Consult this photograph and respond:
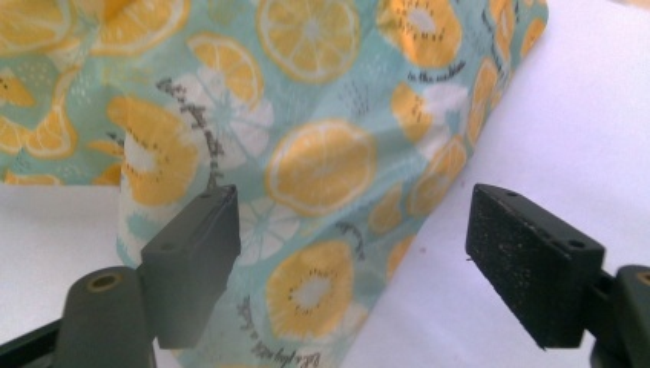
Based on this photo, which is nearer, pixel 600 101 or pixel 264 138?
pixel 264 138

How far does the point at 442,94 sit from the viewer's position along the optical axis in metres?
0.158

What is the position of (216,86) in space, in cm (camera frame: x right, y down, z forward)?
(-4.3, -3.9, 13.2)

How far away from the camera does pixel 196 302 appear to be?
0.224ft

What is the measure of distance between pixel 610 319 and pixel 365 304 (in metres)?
0.111

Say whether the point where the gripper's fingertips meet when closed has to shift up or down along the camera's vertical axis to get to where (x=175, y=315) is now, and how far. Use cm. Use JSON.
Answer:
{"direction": "down", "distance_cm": 1.9}

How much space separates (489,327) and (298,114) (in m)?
0.129

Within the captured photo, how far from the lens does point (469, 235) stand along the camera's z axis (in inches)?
4.04

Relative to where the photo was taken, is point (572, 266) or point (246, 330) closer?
point (572, 266)

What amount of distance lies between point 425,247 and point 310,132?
89 mm

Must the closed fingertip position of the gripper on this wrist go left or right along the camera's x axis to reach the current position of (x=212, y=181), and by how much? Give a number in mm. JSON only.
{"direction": "left", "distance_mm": 51}

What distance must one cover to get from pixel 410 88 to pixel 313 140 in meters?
0.052

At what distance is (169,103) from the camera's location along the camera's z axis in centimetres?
12.7

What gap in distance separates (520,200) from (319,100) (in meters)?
0.088

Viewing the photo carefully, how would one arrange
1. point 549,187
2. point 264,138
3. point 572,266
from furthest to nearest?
1. point 549,187
2. point 264,138
3. point 572,266

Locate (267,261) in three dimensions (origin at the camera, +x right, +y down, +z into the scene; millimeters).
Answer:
(-25, 34, 144)

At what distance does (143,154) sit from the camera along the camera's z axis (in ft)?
0.381

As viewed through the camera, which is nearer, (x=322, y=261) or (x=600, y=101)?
(x=322, y=261)

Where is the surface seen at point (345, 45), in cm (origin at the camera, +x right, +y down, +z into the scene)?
(0.9, -6.0, 14.5)

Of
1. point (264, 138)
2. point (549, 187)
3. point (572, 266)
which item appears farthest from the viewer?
point (549, 187)

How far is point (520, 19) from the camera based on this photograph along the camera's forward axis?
221 mm

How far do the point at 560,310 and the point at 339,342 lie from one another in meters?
0.106

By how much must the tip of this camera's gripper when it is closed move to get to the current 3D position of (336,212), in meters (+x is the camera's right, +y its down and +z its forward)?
(-0.003, 0.006, 0.036)

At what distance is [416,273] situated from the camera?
16.9cm

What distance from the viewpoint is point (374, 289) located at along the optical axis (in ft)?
0.543

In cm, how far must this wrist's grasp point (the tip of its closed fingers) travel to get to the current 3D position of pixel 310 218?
3.9

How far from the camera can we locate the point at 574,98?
22.5 centimetres
